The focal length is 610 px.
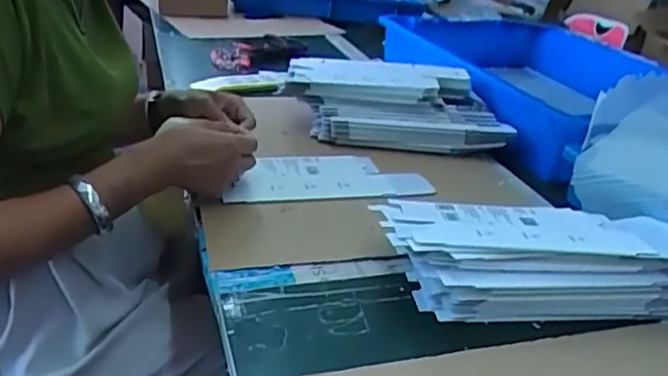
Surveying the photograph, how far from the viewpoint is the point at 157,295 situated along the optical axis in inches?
29.11

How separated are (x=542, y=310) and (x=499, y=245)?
0.077 metres

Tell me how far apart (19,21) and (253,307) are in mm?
344

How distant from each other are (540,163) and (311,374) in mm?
563

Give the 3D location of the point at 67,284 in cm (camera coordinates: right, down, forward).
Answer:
(-29.7, 10.7, 68.1)

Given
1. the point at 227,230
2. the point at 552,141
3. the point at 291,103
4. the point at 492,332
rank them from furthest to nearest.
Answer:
the point at 291,103
the point at 552,141
the point at 227,230
the point at 492,332

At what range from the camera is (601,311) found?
565 mm

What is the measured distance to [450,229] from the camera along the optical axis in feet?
1.872

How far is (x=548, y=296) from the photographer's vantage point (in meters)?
0.550

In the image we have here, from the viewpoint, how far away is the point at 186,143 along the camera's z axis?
2.170 ft

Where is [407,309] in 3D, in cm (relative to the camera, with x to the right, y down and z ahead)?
(6.8, 11.2, 56.4)

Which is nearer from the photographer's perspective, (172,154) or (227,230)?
(172,154)

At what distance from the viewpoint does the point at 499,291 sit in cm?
53.8

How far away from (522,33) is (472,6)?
86.5cm

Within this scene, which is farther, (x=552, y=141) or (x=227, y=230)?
(x=552, y=141)

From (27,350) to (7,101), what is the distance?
277 millimetres

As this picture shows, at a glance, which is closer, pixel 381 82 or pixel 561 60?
pixel 381 82

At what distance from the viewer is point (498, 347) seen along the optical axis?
51.8 centimetres

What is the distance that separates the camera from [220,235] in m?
0.712

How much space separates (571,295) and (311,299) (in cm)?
23.6

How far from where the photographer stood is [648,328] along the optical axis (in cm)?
57.3

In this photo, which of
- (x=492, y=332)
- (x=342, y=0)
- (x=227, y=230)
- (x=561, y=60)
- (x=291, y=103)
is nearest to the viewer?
(x=492, y=332)

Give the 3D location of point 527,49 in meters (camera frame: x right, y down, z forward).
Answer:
(0.439, -0.314, 1.386)
